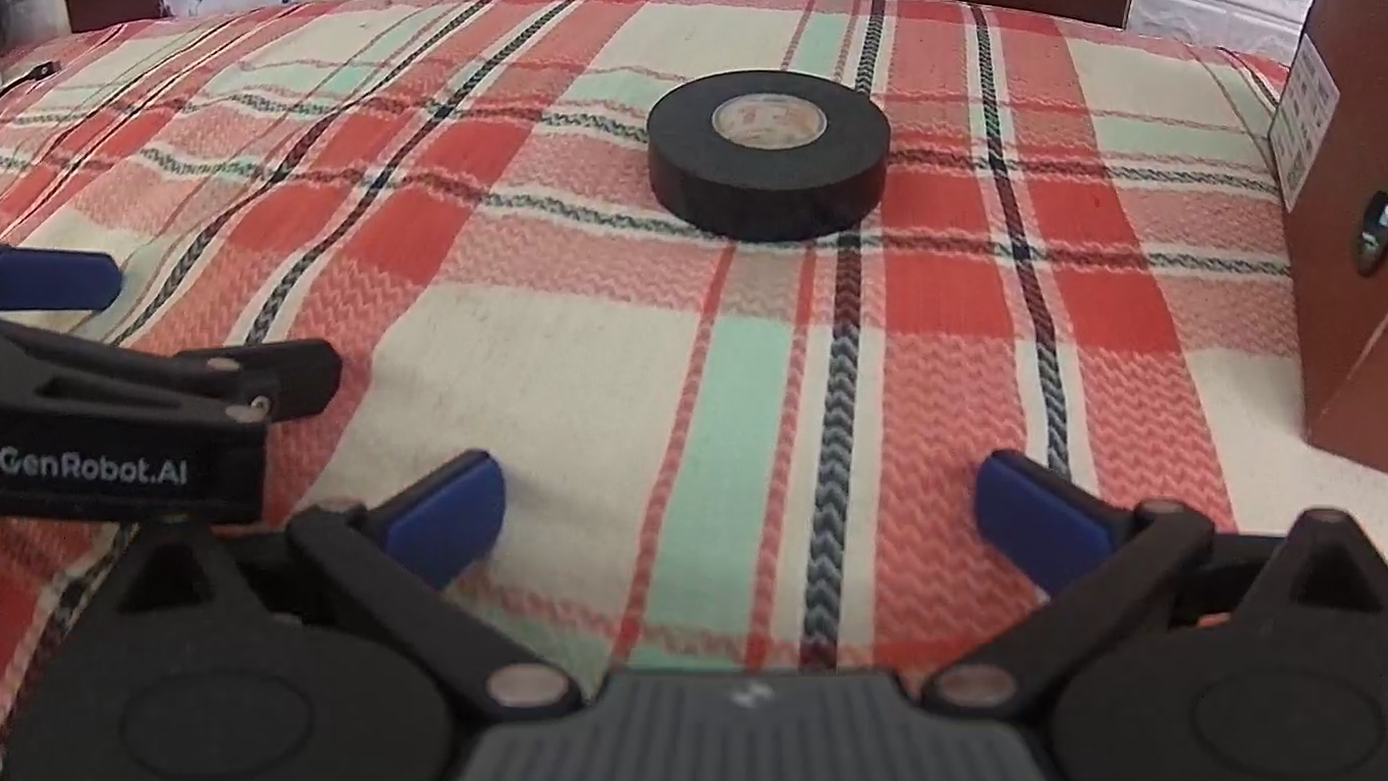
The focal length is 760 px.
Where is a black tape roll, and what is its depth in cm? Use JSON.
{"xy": [751, 153], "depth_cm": 21.5}
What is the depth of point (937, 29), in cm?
32.2
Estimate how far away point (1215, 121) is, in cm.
26.7
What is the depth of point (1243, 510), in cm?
13.5
